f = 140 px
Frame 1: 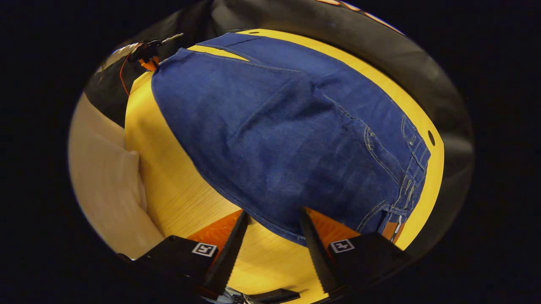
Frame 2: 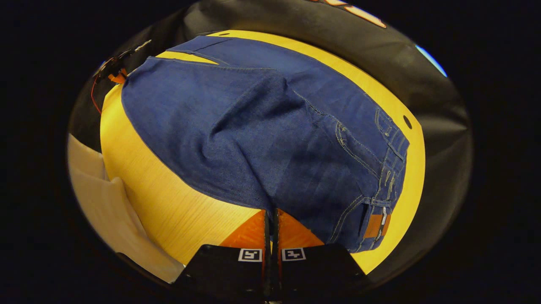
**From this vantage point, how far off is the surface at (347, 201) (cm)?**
About 14.7 cm from the camera.

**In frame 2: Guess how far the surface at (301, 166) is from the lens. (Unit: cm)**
I'd say 16.2 cm.

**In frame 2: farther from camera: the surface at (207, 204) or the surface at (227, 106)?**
The farther one is the surface at (227, 106).

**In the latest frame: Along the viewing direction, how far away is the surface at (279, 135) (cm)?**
17.0 cm or so.

